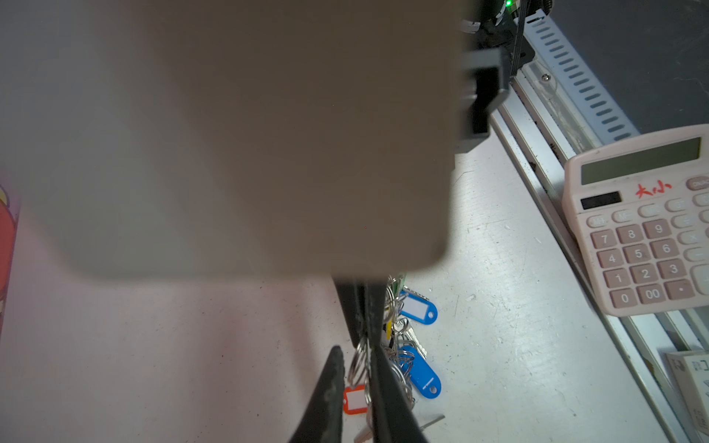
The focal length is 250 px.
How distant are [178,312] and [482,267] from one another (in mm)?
360

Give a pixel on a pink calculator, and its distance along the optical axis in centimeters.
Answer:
(644, 226), 22.5 centimeters

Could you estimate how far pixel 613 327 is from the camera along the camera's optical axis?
0.755 feet

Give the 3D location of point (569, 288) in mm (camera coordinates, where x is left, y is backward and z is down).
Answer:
(-210, -245, 66)

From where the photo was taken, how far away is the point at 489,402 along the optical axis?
23.0 centimetres

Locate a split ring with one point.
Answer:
[358,364]

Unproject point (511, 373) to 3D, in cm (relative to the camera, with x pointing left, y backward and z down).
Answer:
(-14.6, -23.4, 13.7)

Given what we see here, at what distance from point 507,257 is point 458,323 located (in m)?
0.083

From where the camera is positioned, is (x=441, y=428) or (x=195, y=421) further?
(x=195, y=421)

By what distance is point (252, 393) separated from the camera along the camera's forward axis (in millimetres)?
265

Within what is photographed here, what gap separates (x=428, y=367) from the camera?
0.244 metres

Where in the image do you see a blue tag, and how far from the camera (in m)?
[420,374], 0.243 m

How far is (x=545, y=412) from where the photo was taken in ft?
0.728

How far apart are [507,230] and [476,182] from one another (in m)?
0.060

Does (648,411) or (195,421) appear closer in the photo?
(648,411)

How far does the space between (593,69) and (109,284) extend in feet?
2.199

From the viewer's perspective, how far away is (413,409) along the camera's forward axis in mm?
238

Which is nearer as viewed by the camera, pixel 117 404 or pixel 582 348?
pixel 582 348

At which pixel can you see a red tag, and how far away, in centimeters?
(355, 401), 24.7 centimeters

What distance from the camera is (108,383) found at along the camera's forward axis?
29.6cm

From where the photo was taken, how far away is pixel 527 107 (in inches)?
12.24
